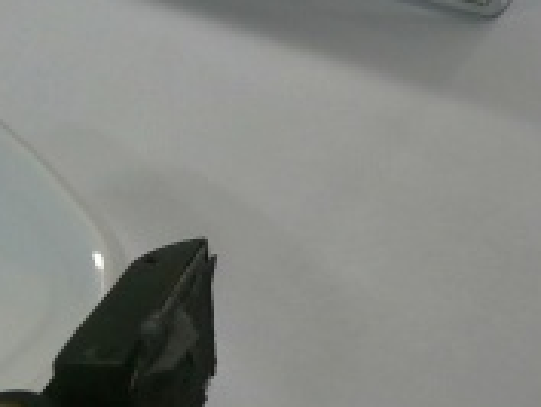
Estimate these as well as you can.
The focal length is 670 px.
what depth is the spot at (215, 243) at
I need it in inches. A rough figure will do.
about 9 in
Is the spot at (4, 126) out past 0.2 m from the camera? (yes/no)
yes
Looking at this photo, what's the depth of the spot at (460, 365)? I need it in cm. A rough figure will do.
about 19 cm
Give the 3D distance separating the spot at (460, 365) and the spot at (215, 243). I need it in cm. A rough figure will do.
about 9 cm
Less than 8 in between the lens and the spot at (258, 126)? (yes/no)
no
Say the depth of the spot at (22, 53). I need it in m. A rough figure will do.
about 0.32 m
